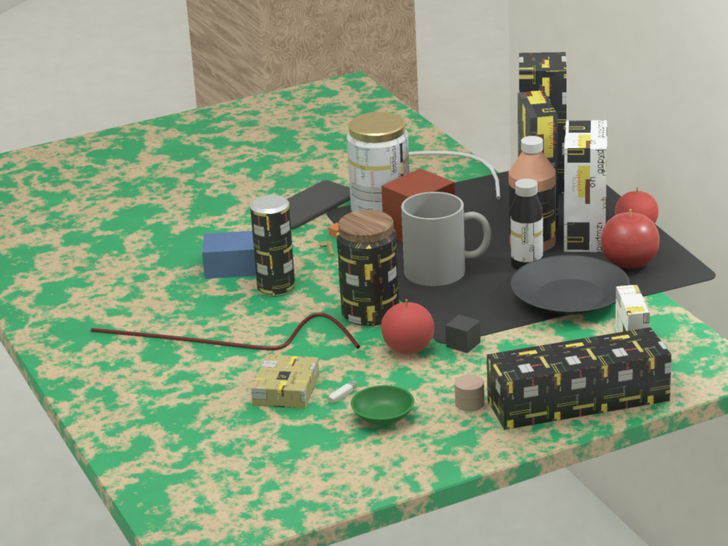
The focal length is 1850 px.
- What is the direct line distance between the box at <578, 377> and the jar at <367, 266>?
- 0.35 m
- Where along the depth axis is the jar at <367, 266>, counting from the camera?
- 2.41 m
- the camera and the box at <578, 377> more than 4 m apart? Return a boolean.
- false
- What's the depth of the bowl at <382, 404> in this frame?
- 2.28 m
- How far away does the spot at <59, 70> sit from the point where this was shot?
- 5.60 m
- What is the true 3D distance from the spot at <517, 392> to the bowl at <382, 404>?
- 0.18 m
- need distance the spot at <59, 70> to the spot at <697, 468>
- 3.02 m
